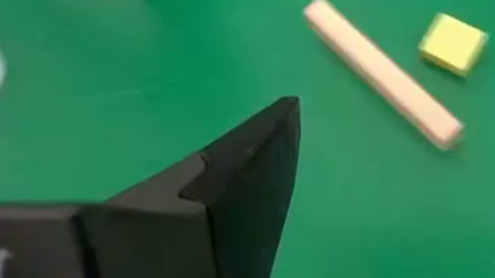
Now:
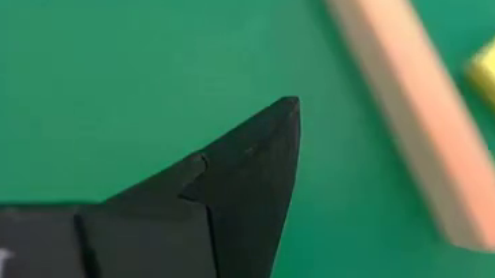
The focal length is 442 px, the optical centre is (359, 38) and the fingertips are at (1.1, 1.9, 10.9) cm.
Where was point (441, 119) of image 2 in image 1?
[401, 88]
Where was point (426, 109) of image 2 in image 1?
[388, 83]
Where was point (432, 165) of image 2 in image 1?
[405, 110]
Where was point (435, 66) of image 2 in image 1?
[392, 65]
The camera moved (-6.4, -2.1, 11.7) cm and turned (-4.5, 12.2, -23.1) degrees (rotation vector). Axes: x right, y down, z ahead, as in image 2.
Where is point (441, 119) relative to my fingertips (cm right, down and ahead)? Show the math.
In image 1: (401, 88)
Lens distortion: small
Without the rotation = (401, 88) rotated by (4.5, -12.2, 23.1) degrees = (293, 48)
Parallax in x = 293 - 441 = -148 px
Pixels from centre = 293 - 359 = -66 px
Depth = (focal length * move right - pixels from centre * move ahead) / parallax = (442 * (-6.4) - (-66) * 11.7) / (-148) = (-2828.8 - (-772.2)) / (-148) = -2056.6 / (-148) = 13.9 cm
Right of the camera = (x - centre x) * depth / focal length = (441 - 359) * 13.9 / 442 = 2.6 cm
Down from the camera = (y - centre y) * depth / focal length = (119 - 38) * 13.9 / 442 = 2.5 cm
Offset = (right, down, depth) - fingertips = (2.6, 2.5, 13.9) - (1.1, 1.9, 10.9) = (1.5, 0.6, 3.0) cm
Between the fingers? no
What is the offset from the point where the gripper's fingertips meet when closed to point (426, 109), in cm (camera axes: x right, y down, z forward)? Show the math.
In image 1: (388, 83)
Lens distortion: small
Without the rotation = (388, 83) rotated by (4.5, -12.2, 23.1) degrees = (283, 38)
Parallax in x = 283 - 426 = -143 px
Pixels from centre = 283 - 359 = -76 px
Depth = (focal length * move right - pixels from centre * move ahead) / parallax = (442 * (-6.4) - (-76) * 11.7) / (-143) = (-2828.8 - (-889.2)) / (-143) = -1939.6 / (-143) = 13.6 cm
Right of the camera = (x - centre x) * depth / focal length = (426 - 359) * 13.6 / 442 = 2.1 cm
Down from the camera = (y - centre y) * depth / focal length = (109 - 38) * 13.6 / 442 = 2.2 cm
Offset = (right, down, depth) - fingertips = (2.1, 2.2, 13.6) - (1.1, 1.9, 10.9) = (1.0, 0.3, 2.7) cm
Between the fingers? no
